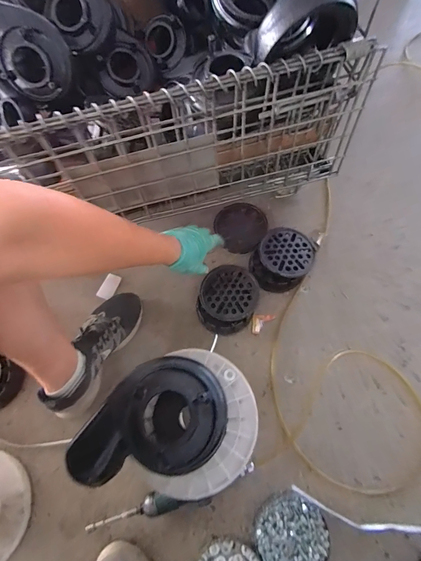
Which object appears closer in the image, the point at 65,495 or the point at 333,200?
the point at 65,495

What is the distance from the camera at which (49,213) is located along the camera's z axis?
28.4 centimetres

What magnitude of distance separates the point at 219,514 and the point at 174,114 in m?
0.70

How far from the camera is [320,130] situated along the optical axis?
577mm

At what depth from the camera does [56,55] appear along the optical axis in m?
0.63

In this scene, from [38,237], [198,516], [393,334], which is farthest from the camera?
[393,334]

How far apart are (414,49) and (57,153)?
1.20m

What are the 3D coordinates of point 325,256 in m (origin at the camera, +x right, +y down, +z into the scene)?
(0.315, -0.065, 0.823)

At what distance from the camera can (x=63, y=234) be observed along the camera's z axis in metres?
0.30

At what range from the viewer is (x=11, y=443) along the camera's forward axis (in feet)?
2.06

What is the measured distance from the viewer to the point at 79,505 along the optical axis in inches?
23.06

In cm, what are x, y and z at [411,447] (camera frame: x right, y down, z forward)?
(39.6, 32.9, 59.2)

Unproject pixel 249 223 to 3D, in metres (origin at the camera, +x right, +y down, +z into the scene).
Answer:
(0.101, -0.148, 0.780)

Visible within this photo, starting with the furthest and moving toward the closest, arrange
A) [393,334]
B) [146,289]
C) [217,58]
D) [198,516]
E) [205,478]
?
[146,289] > [393,334] > [198,516] > [217,58] > [205,478]

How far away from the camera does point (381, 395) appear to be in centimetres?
62.4

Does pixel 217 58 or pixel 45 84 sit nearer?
pixel 217 58

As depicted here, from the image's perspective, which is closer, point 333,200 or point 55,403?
point 55,403

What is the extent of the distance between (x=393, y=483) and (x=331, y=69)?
0.73 m

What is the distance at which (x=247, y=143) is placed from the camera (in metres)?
0.57

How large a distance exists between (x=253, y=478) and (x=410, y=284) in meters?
0.55

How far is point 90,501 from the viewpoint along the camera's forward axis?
0.59 m

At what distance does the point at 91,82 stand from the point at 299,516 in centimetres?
99.3

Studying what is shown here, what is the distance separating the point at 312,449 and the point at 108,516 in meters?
0.41
